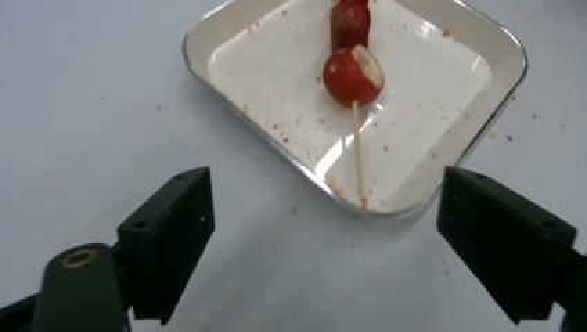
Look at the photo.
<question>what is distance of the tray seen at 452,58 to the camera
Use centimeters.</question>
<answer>Approx. 18.4 centimeters</answer>
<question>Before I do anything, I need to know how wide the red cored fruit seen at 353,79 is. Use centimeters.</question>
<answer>Approx. 2.9 centimeters</answer>
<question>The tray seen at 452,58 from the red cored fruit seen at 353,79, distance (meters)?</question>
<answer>Approx. 0.079 meters</answer>
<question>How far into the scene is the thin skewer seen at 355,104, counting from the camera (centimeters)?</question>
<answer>Approx. 15.5 centimeters</answer>
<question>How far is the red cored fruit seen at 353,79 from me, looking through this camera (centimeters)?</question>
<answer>Approx. 15.0 centimeters</answer>
